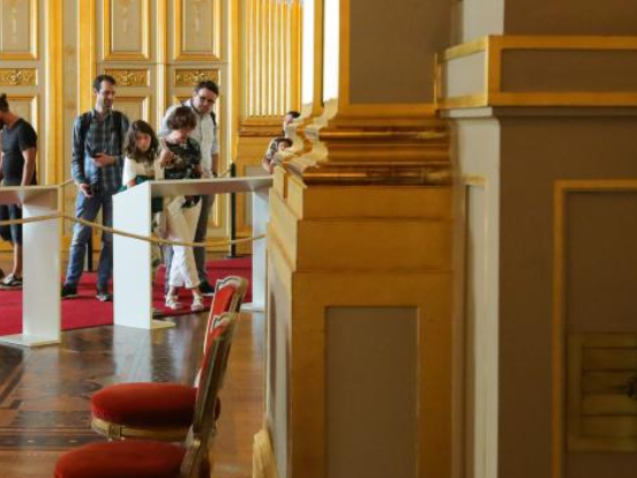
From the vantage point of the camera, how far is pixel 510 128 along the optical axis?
8.41 feet

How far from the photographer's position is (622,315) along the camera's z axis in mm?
2605

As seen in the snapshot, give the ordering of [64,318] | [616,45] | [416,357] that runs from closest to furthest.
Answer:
[616,45]
[416,357]
[64,318]

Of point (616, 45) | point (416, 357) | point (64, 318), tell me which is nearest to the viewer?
point (616, 45)

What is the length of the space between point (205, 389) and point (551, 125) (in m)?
1.16

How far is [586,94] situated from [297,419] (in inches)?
39.4

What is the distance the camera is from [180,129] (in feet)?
31.4

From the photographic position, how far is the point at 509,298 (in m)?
2.60

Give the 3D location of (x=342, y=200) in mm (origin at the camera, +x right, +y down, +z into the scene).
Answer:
(51, -85, 3120)

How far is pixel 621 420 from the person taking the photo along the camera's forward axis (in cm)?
261

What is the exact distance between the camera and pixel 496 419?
8.57ft

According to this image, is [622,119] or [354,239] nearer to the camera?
[622,119]

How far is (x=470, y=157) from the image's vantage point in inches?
114

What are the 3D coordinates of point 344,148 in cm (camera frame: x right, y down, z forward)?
(6, -20, 313)

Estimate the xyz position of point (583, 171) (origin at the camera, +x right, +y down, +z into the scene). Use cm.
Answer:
(47, -12, 257)

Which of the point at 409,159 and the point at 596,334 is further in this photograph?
the point at 409,159

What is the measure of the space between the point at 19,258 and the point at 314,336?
8.15 m

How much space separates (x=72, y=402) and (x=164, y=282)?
478cm

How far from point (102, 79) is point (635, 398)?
25.3 ft

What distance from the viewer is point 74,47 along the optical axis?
13678mm

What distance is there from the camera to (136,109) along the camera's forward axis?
1374cm

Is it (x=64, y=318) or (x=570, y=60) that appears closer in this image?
(x=570, y=60)

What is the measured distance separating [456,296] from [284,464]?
2.67 ft
